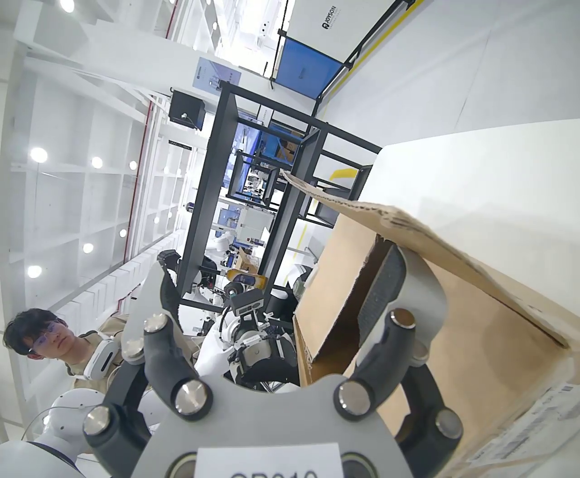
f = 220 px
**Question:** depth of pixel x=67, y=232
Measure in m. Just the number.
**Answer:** 3.831

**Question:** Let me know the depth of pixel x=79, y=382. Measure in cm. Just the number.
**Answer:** 75.6

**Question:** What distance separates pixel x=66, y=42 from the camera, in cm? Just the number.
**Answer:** 254.4

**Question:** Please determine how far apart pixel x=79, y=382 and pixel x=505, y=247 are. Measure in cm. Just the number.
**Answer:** 125.8

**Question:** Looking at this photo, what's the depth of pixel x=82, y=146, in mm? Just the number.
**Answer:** 3734

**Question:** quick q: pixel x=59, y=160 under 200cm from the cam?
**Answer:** No

